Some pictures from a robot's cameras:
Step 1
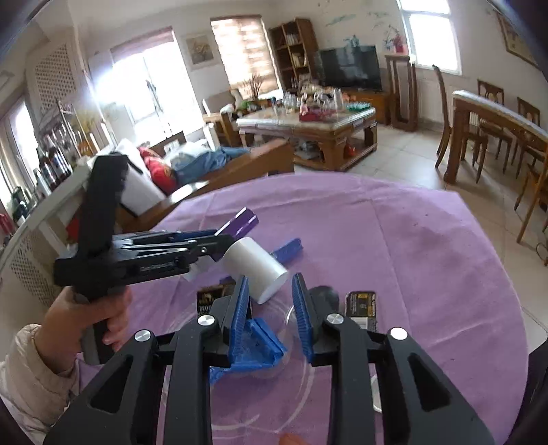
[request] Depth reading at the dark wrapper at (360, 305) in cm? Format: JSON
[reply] {"value_cm": 17.0}
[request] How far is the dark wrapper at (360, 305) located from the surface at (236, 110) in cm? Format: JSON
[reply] {"value_cm": 356.6}
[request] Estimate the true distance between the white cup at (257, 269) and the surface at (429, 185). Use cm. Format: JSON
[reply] {"value_cm": 190.2}
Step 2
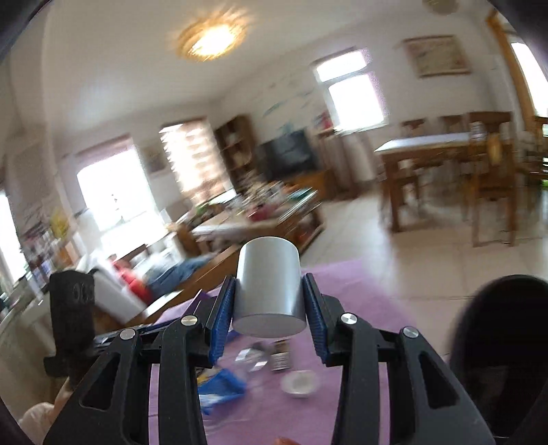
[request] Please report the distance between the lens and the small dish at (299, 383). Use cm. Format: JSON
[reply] {"value_cm": 22.2}
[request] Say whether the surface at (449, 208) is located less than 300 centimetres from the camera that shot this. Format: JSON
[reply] {"value": true}
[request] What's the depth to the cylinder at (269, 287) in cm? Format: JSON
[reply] {"value_cm": 10.1}
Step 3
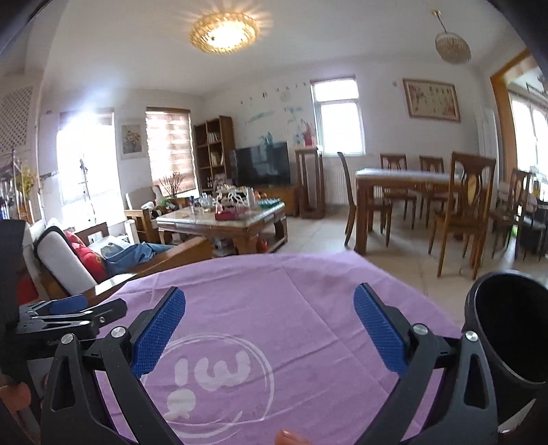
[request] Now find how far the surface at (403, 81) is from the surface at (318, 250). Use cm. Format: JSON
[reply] {"value_cm": 318.4}
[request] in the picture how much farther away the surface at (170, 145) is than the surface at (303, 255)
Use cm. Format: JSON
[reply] {"value_cm": 352.7}
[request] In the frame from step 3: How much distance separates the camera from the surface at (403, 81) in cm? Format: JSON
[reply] {"value_cm": 234.0}
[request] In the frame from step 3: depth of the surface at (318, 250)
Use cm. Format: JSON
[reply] {"value_cm": 230.3}
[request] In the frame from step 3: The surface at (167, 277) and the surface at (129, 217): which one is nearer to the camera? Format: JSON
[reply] {"value": "surface at (167, 277)"}
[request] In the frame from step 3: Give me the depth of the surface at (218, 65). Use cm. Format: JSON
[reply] {"value_cm": 294.5}
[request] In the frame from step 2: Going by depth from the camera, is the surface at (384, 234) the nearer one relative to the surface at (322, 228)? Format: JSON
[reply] {"value": true}
